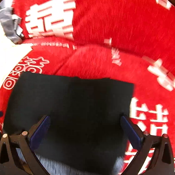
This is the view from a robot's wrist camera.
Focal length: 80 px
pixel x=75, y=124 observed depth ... 11.5 centimetres
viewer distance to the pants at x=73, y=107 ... 12.9 centimetres
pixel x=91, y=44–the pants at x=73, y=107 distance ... 35.0 centimetres
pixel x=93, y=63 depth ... 27.5 centimetres
